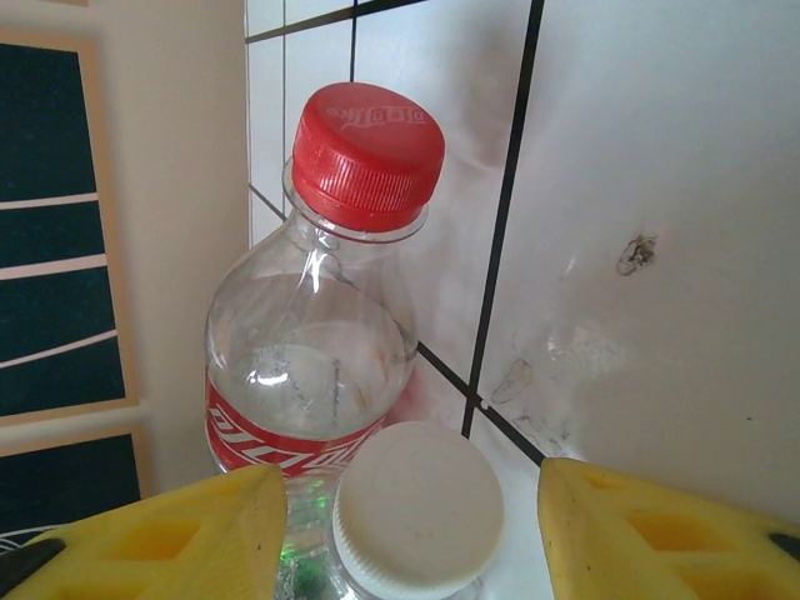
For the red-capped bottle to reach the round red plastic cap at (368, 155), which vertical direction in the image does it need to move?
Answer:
up
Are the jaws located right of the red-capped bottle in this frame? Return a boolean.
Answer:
true
